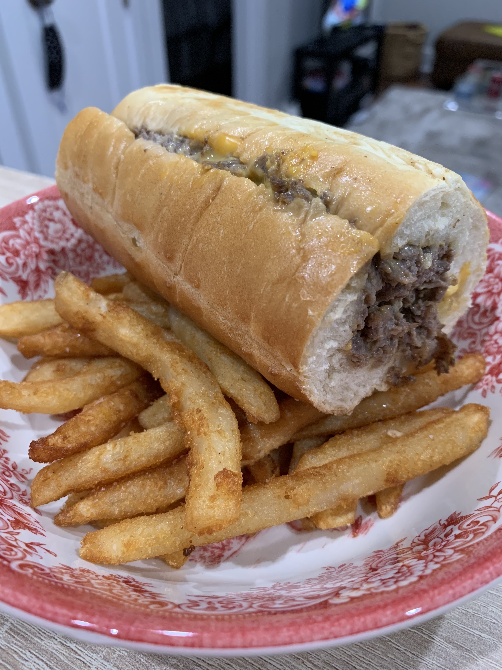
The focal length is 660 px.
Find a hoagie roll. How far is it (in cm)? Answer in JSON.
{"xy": [280, 236], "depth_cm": 18.7}
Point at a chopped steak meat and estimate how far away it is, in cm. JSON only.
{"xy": [386, 277], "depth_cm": 18.5}
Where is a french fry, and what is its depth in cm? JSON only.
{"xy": [301, 491], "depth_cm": 18.4}
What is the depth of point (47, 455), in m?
0.19
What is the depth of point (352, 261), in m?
0.17
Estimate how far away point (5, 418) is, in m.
0.22
